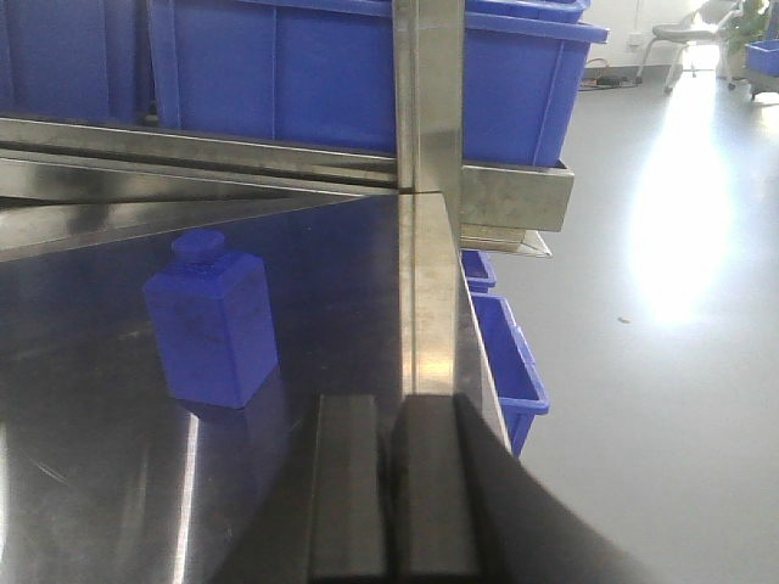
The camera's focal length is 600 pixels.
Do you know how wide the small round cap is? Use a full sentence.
The width of the small round cap is 2.5 centimeters.
